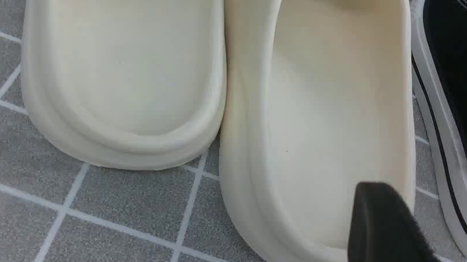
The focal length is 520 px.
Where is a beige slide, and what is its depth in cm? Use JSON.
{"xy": [316, 134], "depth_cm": 26.9}
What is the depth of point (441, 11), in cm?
35.5
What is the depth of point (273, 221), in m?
0.214
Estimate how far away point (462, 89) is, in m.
0.306
